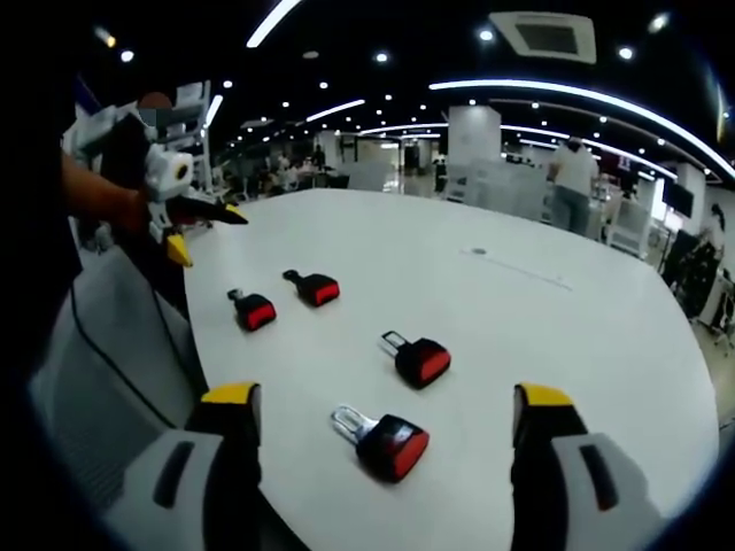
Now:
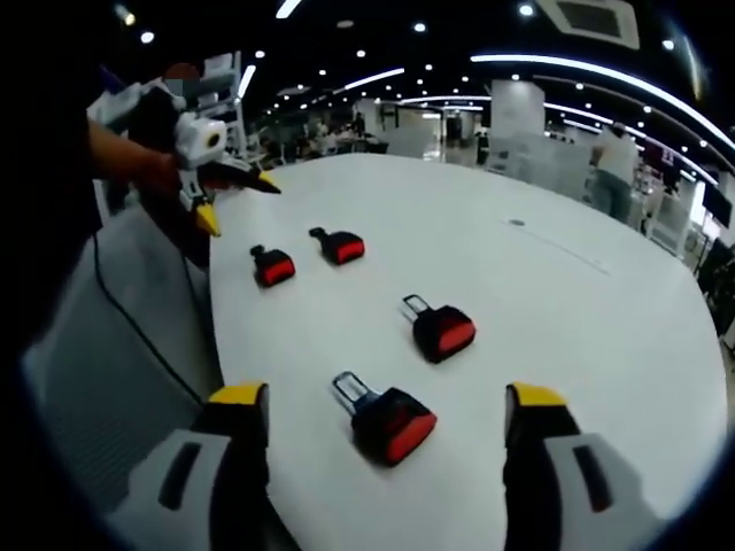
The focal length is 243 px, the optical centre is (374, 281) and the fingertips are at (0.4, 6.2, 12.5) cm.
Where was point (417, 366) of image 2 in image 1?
[403, 394]
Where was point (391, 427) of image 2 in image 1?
[392, 447]
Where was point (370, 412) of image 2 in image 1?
[370, 438]
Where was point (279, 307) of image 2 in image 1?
[265, 350]
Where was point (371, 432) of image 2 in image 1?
[375, 454]
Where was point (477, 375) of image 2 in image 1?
[458, 397]
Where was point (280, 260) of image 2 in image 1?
[261, 304]
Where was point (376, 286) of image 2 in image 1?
[354, 325]
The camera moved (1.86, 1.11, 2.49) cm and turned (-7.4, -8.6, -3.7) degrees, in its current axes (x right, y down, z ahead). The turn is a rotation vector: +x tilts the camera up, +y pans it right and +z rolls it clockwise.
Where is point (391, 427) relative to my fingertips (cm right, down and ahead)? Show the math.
Same point in image 1: (392, 447)
Lens distortion: large, but it mostly cancels out here
Corrected for the turn = (392, 447) rotated by (7.4, 8.6, 3.7) degrees = (417, 409)
Disparity in x = 417 - 391 = 26 px
Pixels from centre = 417 - 374 = 43 px
Depth = (focal length * move right - pixels from centre * move ahead) / disparity = (243 * 1.86 - 43 * 2.49) / 26 = (451.98 - 107.07) / 26 = 344.91 / 26 = 13.3 cm
Right of the camera ~ 1.0 cm
Down from the camera ~ 9.2 cm
From the fingertips = (right, down, depth) - fingertips = (1.0, 9.2, 13.3) - (0.4, 6.2, 12.5) = (0.6, 3.0, 0.8) cm
Would the fingertips close on that exact spot? no
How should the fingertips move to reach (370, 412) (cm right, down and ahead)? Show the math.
Same point in image 1: (370, 438)
Lens distortion: too large to triangulate
Depth ~ 15.5 cm
Right of the camera ~ -0.3 cm
Down from the camera ~ 9.4 cm
From the fingertips = (right, down, depth) - fingertips = (-0.3, 9.4, 15.5) - (0.4, 6.2, 12.5) = (-0.7, 3.2, 3.0) cm
Would the fingertips close on that exact spot? no
